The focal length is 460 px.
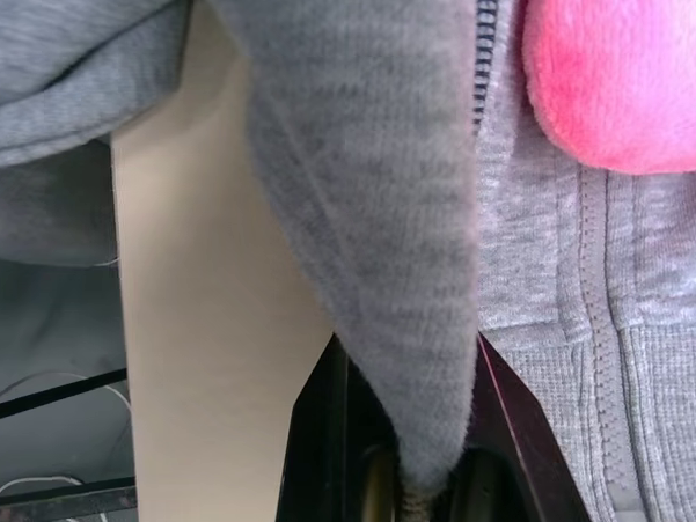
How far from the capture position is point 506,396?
2.49 inches

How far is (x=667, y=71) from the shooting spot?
7.8cm

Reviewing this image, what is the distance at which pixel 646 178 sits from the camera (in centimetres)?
9.9

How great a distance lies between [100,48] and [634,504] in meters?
0.15

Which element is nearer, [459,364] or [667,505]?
[459,364]

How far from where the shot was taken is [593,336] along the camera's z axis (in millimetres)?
101

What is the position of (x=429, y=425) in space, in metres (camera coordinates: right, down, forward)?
(0.010, 0.021, 0.059)

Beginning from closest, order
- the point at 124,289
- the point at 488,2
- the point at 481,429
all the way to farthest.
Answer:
the point at 481,429 < the point at 488,2 < the point at 124,289

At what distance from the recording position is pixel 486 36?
3.27 inches

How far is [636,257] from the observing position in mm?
102

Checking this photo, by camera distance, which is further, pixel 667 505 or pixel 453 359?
pixel 667 505

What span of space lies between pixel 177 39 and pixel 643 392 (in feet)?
0.44

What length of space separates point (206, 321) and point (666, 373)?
0.11 m

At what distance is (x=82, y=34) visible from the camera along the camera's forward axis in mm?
90

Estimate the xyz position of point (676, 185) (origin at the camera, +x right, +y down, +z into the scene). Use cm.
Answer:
(7.2, -1.6, 9.9)

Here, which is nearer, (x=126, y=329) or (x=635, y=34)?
(x=635, y=34)

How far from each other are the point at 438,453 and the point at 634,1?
0.255ft

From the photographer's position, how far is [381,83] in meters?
0.06

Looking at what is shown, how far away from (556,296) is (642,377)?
0.03 meters

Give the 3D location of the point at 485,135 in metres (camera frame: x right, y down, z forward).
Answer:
(0.027, -0.024, 0.089)

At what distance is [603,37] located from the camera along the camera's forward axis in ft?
0.25

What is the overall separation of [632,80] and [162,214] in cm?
10.7

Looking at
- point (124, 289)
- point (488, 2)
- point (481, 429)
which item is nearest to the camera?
point (481, 429)
